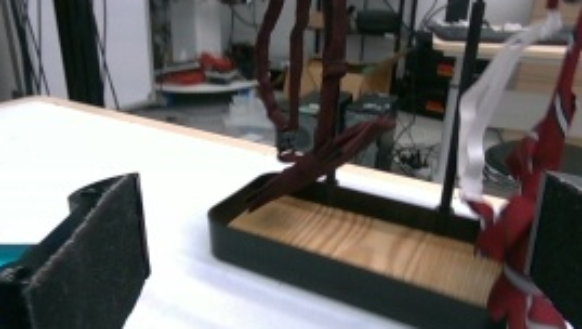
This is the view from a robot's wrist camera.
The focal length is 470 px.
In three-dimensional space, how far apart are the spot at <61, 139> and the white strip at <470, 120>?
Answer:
1.5 ft
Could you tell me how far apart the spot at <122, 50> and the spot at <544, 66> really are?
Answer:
6.4 ft
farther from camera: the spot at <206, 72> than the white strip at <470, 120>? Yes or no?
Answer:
yes
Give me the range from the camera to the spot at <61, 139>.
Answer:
1.7 ft
